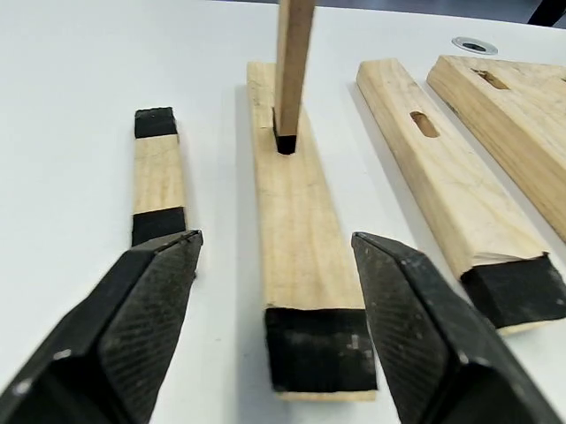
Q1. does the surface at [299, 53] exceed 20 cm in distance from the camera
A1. Nope

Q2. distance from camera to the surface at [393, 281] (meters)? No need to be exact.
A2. 0.07 m

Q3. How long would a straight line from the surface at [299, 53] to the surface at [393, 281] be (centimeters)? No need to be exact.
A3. 11 cm

